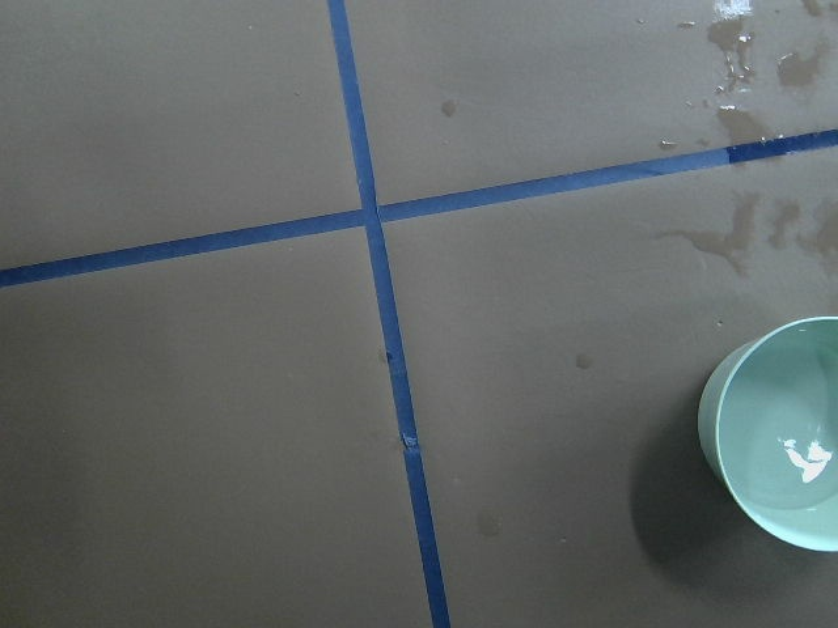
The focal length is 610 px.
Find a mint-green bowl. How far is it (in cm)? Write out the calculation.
Position in the image: (769, 399)
Opposite edges: (767, 334), (767, 530)
Span in pixels = 530 - 334 = 196 px
Real span: about 10.8 cm
Distance = focal length * real span / span in pixels = 610 * 10.8 / 196 = 33.6 cm
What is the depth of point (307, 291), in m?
0.351
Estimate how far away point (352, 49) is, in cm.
35.6
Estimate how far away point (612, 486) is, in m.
0.348
